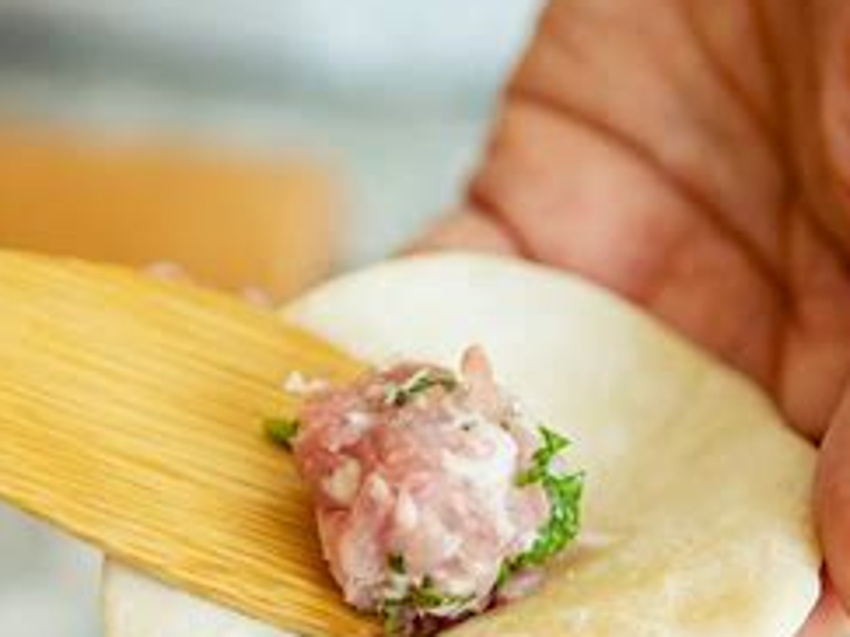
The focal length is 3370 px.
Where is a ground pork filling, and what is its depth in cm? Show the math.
Position in the image: (431, 491)
Edge pixels: (299, 390), (536, 568)
Size in pixels = √((536 - 299)² + (568 - 390)²) = 296 px
Actual size ≈ 3.5 cm
Depth = focal length · actual size / size in pixels = 3370 · 3.5 / 296 = 39.8 cm
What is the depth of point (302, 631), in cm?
40.3
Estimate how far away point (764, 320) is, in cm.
46.0
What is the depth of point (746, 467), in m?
0.41
